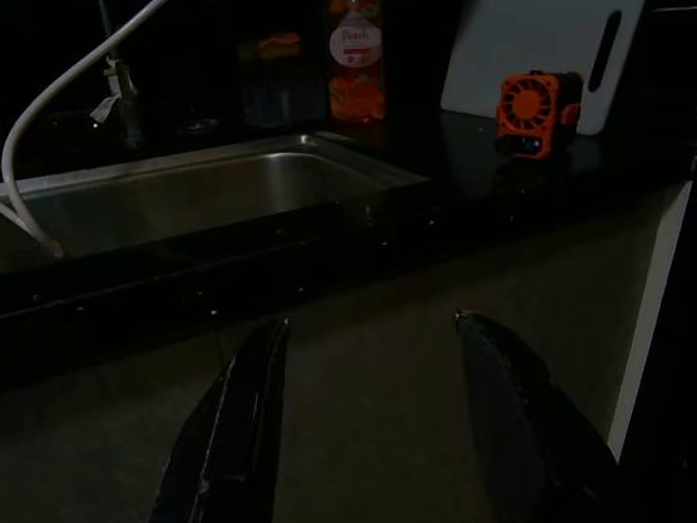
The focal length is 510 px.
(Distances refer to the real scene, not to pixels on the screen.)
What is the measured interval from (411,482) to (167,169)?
0.544 m

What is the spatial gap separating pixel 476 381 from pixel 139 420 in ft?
1.214

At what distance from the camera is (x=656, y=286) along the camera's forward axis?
0.654 meters

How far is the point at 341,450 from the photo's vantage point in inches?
20.50

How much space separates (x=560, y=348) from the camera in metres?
0.635

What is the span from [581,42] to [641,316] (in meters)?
0.365

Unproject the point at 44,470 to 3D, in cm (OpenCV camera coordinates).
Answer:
(-23.0, 15.8, 37.7)

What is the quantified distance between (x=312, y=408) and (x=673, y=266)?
47.8cm

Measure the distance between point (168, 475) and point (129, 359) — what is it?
0.340 meters

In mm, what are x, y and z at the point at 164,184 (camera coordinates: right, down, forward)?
(-273, -114, 745)

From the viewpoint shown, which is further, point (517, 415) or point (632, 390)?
point (632, 390)

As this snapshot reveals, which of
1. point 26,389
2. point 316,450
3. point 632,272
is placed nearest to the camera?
point 26,389

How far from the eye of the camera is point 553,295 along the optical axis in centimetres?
58.8

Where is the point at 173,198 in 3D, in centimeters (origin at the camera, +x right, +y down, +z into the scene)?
(-26.4, -9.5, 75.7)

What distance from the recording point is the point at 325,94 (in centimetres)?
86.3

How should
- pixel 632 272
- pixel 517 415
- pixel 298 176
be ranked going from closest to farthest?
pixel 517 415 < pixel 632 272 < pixel 298 176

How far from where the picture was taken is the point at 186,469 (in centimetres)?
6.8

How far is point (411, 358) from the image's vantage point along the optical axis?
1.694ft

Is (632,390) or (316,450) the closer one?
(316,450)

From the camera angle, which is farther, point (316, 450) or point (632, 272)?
point (632, 272)

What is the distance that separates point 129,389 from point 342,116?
1.803 ft

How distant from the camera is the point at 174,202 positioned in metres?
0.761

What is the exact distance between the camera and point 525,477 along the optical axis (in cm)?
7.4
